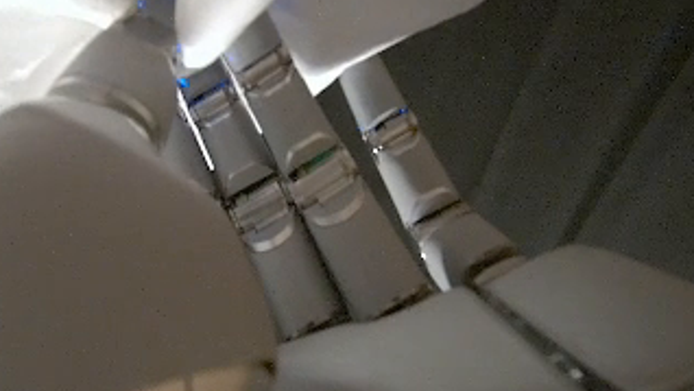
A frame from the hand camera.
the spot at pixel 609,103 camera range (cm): 43.2
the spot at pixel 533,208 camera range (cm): 46.9
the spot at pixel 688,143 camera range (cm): 41.0
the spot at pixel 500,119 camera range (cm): 47.7
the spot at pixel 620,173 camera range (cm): 43.3
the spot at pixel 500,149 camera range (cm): 47.9
